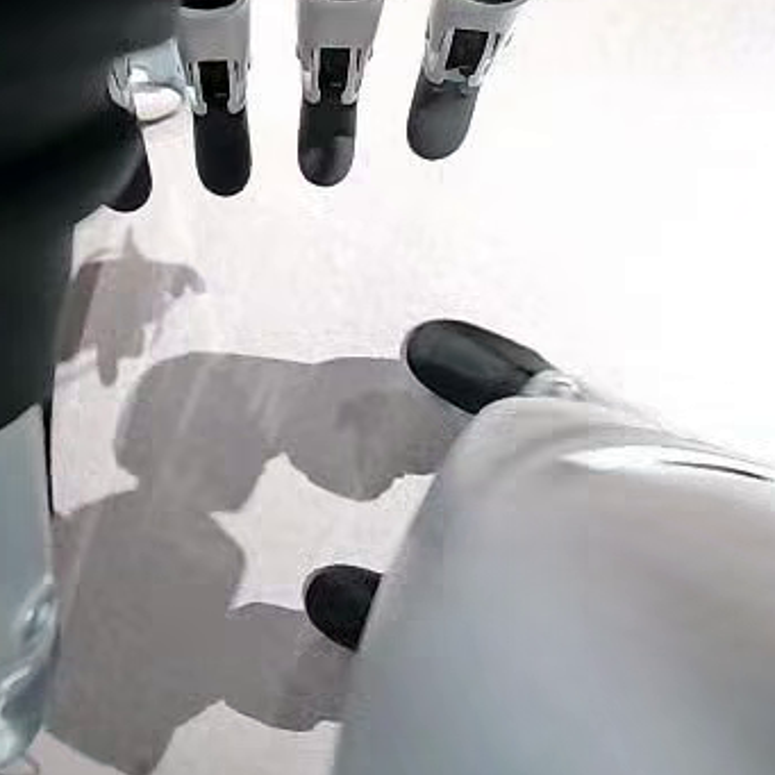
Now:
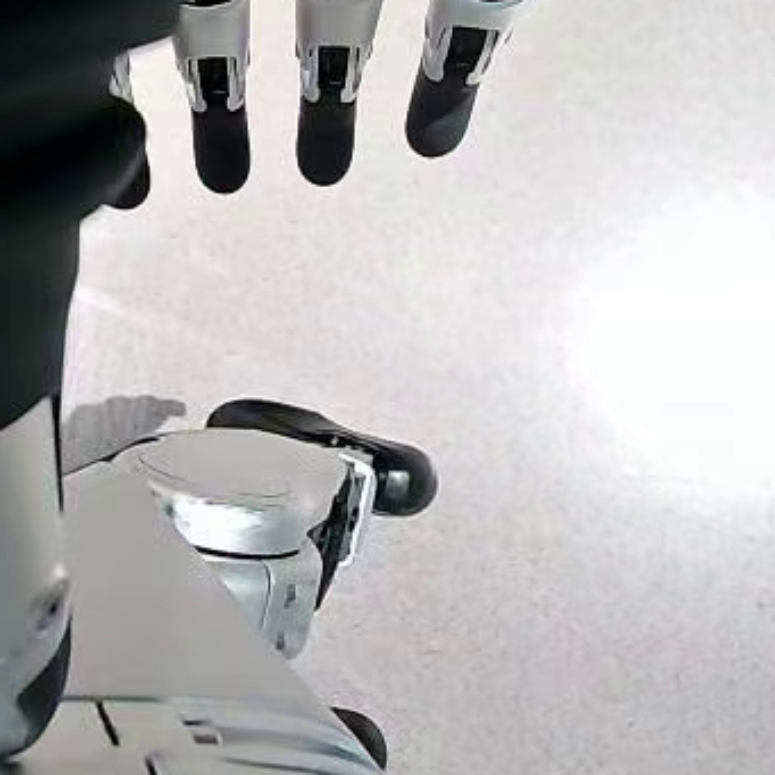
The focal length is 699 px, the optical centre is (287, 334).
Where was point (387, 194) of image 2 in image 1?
[639, 118]
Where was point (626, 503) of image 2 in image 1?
out of view
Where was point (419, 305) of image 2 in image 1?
[651, 249]
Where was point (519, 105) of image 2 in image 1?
out of view
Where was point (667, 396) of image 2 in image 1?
out of view
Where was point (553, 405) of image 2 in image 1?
out of view
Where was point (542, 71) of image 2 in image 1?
out of view
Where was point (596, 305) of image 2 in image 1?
out of view
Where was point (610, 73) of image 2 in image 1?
out of view
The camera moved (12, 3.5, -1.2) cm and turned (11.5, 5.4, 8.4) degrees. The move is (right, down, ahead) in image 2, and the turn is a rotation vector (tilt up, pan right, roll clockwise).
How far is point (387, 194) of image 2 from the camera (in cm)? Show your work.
Match in image 1: (639, 118)
Lens distortion: small
Without the rotation = (639, 118) rotated by (-11.5, -5.4, -8.4) degrees = (524, 230)
Parallax in x = 524 - 387 = 137 px
Pixels from centre = 524 - 287 = 237 px
Depth = (focal length × move right - pixels from centre × move ahead) / parallax = (699 × 12 - 237 × (-1.2)) / 137 = (8388 - (-284.4)) / 137 = 8672.4 / 137 = 63.3 cm
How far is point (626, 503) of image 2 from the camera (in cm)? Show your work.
Match in image 1: out of view, so can't triangulate
Estimated depth ≈ 55.4 cm
